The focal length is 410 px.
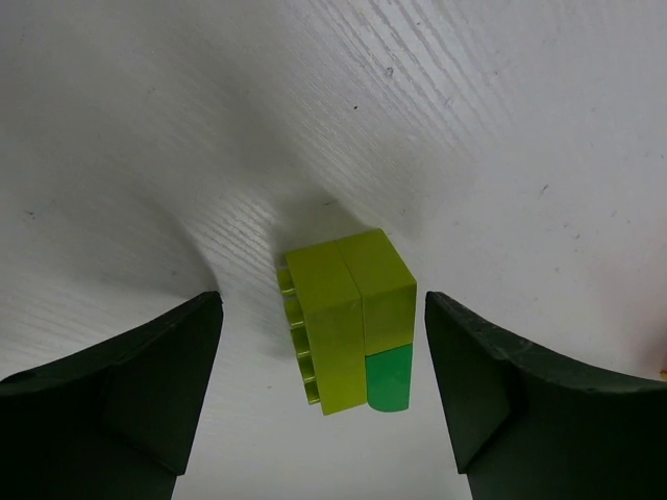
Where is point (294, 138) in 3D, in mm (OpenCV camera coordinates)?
(-13, -35, 123)

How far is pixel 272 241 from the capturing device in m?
0.143

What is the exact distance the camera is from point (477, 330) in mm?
102

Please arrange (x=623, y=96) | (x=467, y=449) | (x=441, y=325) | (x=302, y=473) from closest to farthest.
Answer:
(x=467, y=449)
(x=441, y=325)
(x=623, y=96)
(x=302, y=473)

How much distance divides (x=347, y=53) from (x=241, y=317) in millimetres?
102

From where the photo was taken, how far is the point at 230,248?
14.0cm

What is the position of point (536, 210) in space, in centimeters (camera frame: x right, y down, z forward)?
(8.6, -1.9, 17.4)

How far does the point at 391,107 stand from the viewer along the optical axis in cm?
12.6

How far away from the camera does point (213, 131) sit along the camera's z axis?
115 millimetres

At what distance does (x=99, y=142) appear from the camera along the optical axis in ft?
0.353

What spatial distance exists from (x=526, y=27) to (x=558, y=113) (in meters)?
0.037

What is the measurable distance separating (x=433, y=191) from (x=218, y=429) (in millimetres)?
156

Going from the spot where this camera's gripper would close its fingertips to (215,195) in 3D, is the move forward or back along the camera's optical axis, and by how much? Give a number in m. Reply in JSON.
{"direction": "back", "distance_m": 0.023}

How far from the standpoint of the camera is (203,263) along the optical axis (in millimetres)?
140

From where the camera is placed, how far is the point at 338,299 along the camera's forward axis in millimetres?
130

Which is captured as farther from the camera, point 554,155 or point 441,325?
point 554,155

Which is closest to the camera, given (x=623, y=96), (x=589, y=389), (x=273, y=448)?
(x=589, y=389)

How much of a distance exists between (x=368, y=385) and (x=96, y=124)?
0.127m

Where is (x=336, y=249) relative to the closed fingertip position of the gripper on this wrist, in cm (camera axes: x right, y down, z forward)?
(0.6, -1.8, -0.2)

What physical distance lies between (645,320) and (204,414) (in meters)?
0.284

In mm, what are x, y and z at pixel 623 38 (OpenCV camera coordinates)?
(96, -73, 135)

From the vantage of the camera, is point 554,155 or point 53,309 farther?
point 554,155

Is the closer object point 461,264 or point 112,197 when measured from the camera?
point 112,197

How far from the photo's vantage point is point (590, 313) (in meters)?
0.243

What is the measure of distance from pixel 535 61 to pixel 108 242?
0.482 ft

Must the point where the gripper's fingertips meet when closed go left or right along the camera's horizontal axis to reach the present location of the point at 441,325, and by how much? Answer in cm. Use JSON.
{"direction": "right", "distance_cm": 3.8}

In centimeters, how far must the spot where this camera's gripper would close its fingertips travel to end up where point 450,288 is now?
7.1
